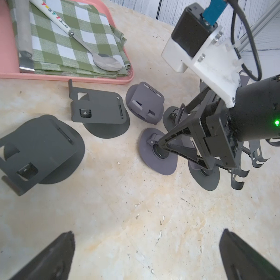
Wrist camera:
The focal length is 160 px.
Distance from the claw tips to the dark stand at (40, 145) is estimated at 16 cm.
